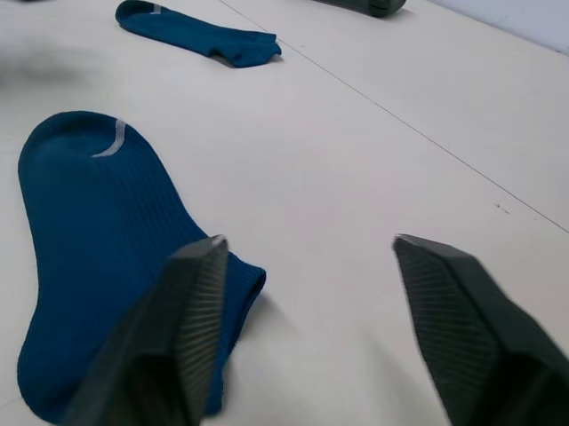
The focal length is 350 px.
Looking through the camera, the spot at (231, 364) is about 146 mm away.
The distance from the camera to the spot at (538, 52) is 529 mm.
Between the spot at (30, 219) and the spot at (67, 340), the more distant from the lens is the spot at (30, 219).
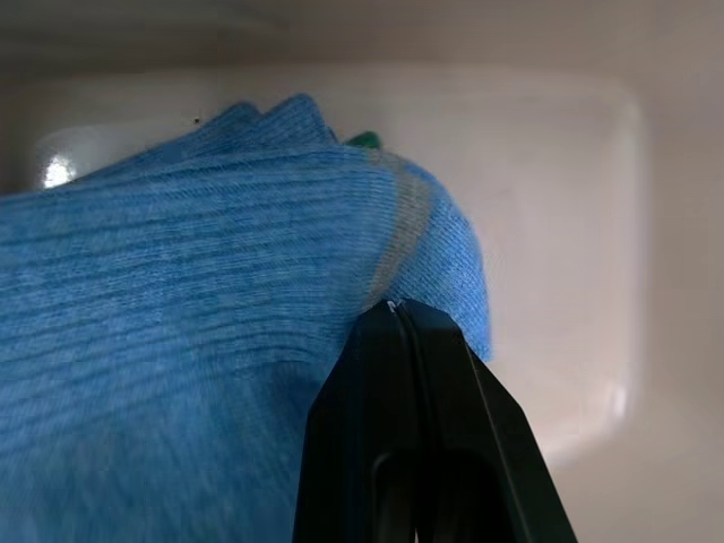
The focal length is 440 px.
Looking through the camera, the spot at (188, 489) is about 89 mm away.
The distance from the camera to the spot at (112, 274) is 80 mm.
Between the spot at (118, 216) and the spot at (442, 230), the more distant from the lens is the spot at (442, 230).
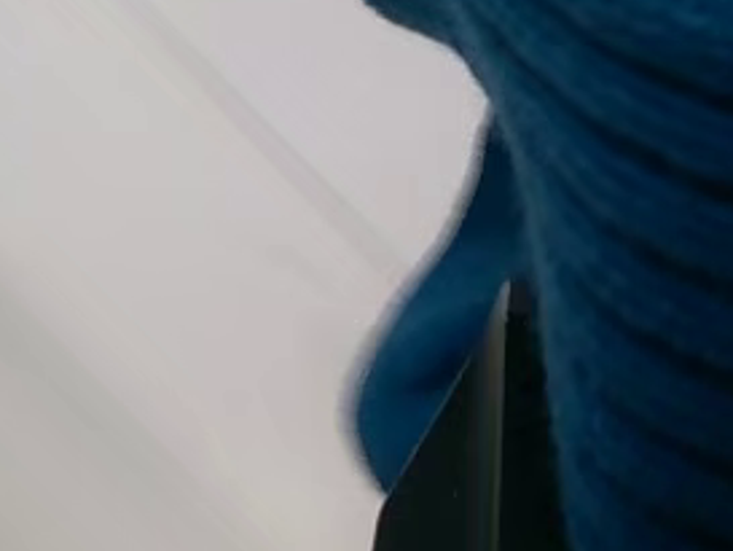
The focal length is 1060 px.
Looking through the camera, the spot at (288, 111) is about 340 mm away.
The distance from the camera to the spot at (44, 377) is 278 mm.
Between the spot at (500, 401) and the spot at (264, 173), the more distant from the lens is the spot at (264, 173).
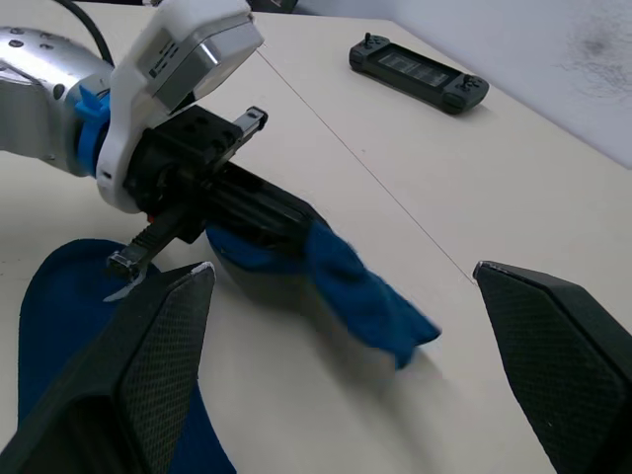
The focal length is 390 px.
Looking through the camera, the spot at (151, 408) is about 64 mm away.
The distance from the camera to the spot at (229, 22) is 150 mm.
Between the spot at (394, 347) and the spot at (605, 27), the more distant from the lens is the spot at (605, 27).
